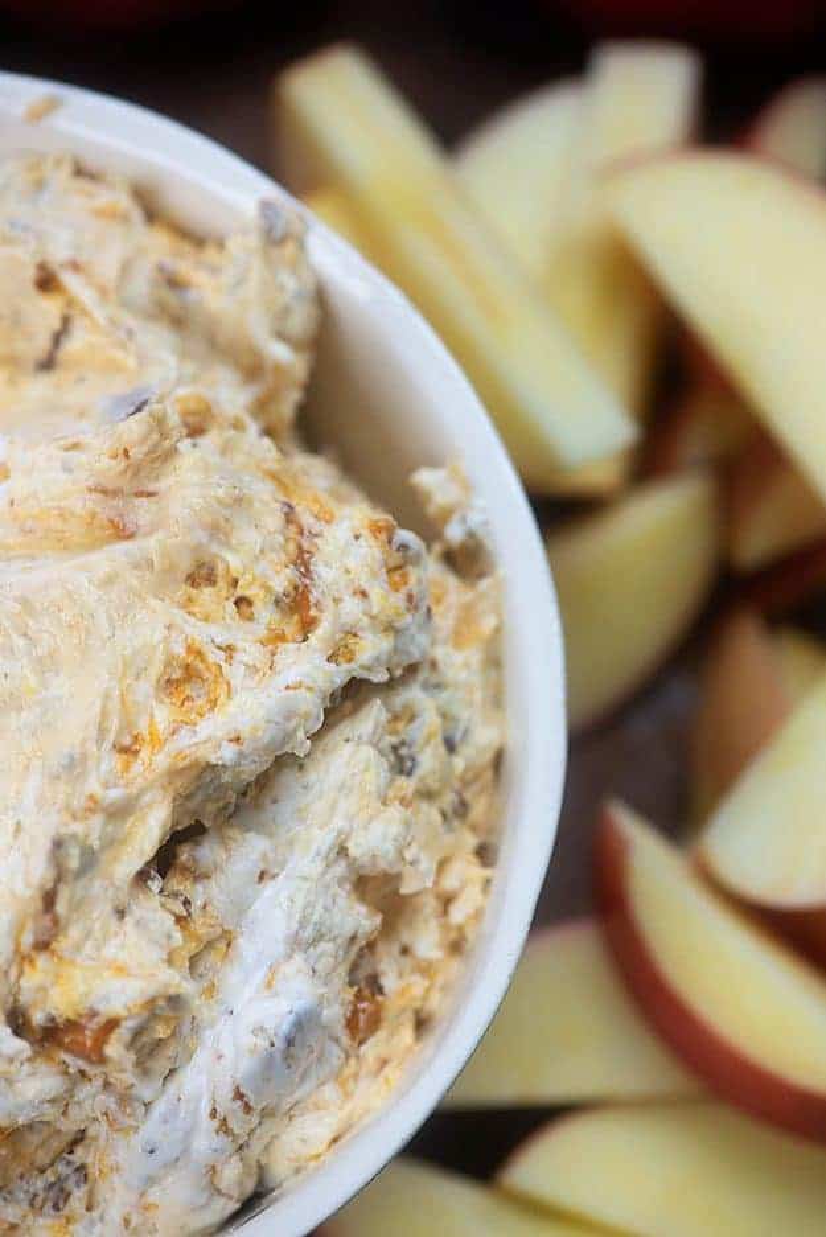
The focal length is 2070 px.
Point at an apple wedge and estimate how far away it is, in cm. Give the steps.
Pixel: (446, 261)
Edges: (299, 66), (596, 459)
Size in the image = sqrt((596 - 299)^2 + (459 - 66)^2) = 493 px
Real size ≈ 6.3 cm
Depth = focal length * real size / size in the image = 2070 * 6.3 / 493 = 26.5 cm
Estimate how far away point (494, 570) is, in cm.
22.3
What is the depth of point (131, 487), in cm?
20.7
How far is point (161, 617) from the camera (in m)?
0.20
